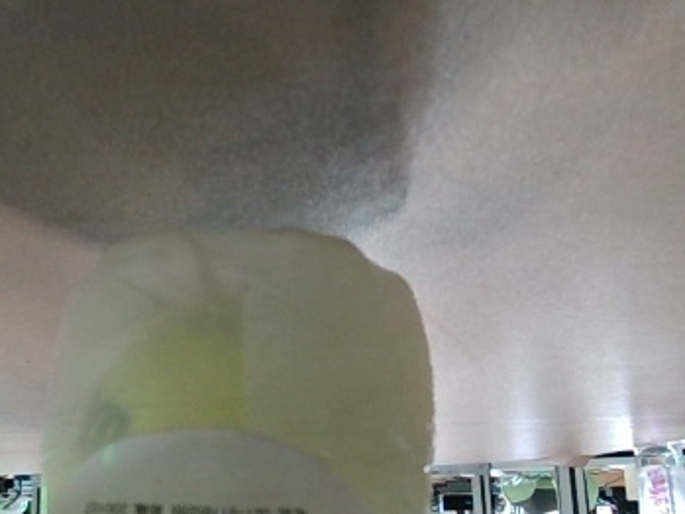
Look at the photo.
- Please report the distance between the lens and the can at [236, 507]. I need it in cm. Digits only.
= 10.6
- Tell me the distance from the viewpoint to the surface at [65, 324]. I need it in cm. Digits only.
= 12.9
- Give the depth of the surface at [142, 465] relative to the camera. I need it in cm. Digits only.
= 10.8
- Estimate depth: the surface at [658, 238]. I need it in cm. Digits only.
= 17.6
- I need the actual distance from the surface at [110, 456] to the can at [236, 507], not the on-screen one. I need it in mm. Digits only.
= 21
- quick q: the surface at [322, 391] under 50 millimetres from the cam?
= no
